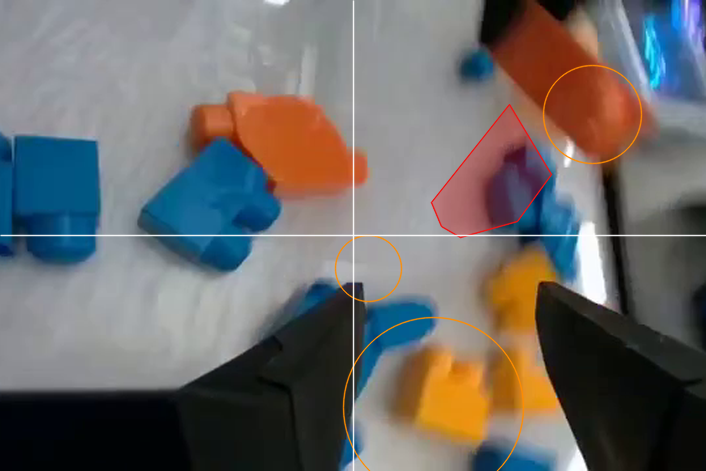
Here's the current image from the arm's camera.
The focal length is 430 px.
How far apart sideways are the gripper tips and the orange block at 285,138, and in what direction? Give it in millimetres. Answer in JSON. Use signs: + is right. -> {"right_mm": -93}
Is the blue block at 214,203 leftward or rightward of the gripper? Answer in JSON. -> {"value": "left"}
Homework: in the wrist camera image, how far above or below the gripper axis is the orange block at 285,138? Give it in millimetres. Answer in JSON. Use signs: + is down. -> {"down_mm": -17}
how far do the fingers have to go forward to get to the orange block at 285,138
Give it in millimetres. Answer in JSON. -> {"value_mm": 189}
